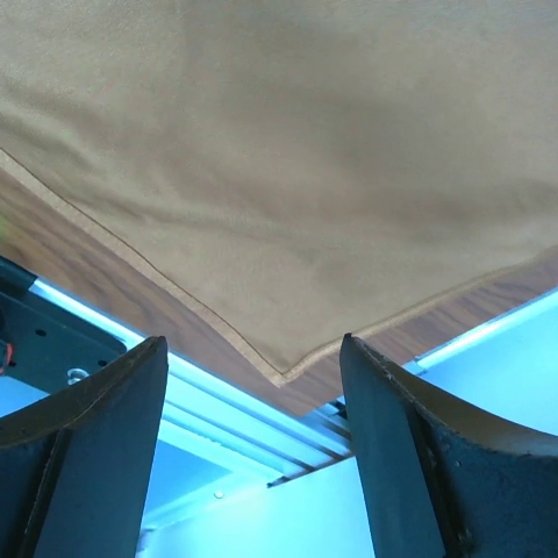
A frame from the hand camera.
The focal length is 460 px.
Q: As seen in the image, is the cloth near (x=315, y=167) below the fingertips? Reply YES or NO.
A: NO
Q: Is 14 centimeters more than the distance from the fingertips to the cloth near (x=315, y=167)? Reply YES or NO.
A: YES
